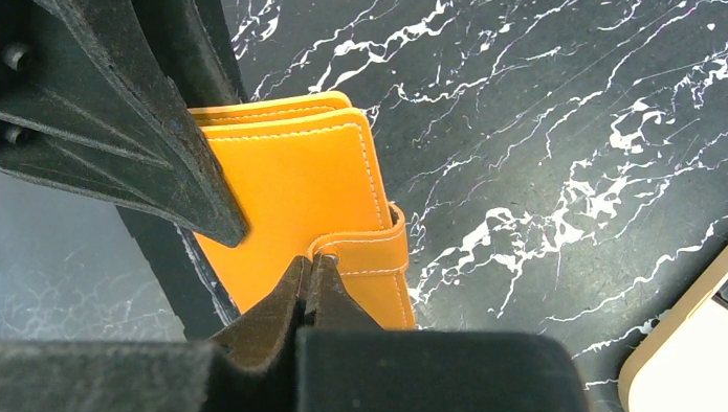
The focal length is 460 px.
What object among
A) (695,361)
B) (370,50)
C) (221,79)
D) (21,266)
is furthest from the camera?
(21,266)

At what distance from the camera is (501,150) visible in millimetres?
395

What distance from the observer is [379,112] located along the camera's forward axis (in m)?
0.429

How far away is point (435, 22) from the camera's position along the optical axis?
42.1cm

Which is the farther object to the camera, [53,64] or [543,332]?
[543,332]

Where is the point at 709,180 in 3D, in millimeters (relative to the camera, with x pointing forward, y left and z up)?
(350, -255, 19)

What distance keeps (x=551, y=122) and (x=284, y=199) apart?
1.021 ft

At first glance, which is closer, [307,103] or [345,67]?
[307,103]

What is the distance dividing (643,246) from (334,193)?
317mm

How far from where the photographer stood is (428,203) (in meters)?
0.408

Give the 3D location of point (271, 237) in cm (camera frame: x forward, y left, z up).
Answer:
(15.2, 3.1, -1.1)

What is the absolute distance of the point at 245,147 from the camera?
130 millimetres

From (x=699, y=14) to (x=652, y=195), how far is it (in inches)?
5.60

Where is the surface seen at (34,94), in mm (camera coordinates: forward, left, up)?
(115, 88, 30)

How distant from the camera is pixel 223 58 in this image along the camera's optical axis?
0.445ft

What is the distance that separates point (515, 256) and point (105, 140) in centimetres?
33.3

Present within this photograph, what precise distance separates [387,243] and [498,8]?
33.8cm

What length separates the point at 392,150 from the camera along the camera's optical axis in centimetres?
42.2

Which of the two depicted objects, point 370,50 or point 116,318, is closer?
point 370,50

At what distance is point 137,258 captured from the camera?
1.634 ft

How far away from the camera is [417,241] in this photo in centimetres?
40.8

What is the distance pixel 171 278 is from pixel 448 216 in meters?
0.302

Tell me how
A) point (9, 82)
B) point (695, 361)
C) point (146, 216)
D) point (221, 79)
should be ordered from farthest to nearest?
point (146, 216) > point (695, 361) > point (221, 79) > point (9, 82)
